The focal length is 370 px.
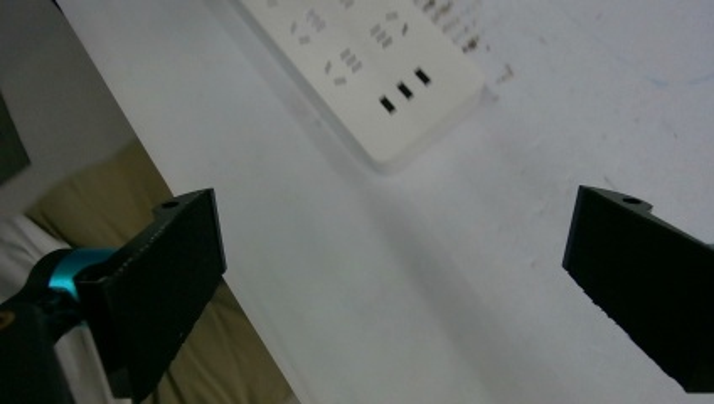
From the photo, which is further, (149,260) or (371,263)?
(371,263)

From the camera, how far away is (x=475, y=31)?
0.258 metres

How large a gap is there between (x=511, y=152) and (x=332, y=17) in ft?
0.494

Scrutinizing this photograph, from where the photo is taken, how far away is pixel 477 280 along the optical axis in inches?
8.98

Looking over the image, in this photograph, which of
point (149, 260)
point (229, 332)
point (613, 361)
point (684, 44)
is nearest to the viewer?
point (149, 260)

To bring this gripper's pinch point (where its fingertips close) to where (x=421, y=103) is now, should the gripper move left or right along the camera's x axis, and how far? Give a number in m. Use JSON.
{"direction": "right", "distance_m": 0.031}

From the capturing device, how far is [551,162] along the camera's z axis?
0.233 meters

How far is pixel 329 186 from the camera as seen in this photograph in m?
0.257

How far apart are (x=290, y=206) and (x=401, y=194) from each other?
7.8 centimetres

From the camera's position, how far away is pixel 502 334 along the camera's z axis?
8.65 inches

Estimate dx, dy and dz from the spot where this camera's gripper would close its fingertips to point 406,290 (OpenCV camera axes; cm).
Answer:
(2.3, 5.0, 12.2)

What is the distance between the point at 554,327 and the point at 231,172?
0.782ft

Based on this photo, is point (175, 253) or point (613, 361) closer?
point (175, 253)

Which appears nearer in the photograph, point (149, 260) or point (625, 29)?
point (149, 260)

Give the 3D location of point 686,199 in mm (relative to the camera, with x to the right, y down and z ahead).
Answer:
(195, -1, 215)

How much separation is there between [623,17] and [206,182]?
0.312 m

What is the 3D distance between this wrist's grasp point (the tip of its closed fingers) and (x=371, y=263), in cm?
13.4

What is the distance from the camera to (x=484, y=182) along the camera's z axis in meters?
0.238

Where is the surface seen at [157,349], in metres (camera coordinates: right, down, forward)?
(-0.037, 0.028, 0.068)

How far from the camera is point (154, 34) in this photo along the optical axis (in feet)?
1.021

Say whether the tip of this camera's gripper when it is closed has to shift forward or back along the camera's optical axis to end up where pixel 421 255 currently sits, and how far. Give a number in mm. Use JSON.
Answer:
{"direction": "forward", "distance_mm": 125}

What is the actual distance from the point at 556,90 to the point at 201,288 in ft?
0.813

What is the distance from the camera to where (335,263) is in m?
0.246

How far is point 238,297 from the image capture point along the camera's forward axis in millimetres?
254

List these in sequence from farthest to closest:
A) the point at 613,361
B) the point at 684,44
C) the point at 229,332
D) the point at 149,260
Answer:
the point at 229,332
the point at 684,44
the point at 613,361
the point at 149,260

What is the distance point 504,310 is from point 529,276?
26 mm

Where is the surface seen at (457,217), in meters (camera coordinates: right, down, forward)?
(0.065, 0.011, 0.237)
